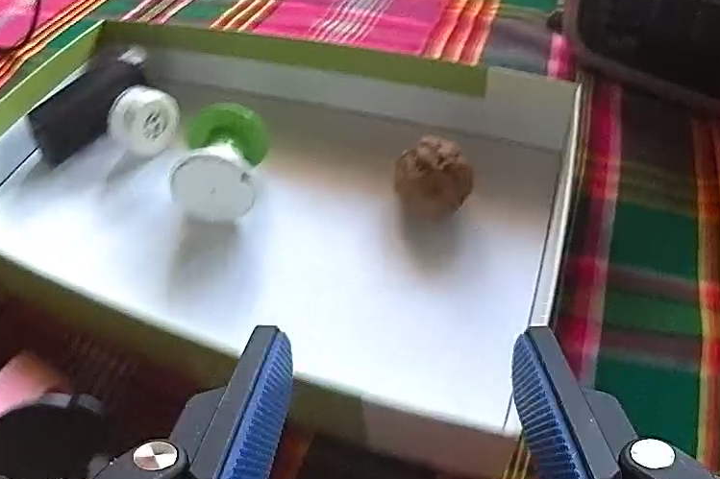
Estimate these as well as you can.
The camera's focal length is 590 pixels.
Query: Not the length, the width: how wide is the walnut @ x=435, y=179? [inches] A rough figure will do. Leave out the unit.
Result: 1
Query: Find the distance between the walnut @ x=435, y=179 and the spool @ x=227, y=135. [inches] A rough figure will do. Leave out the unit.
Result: 3
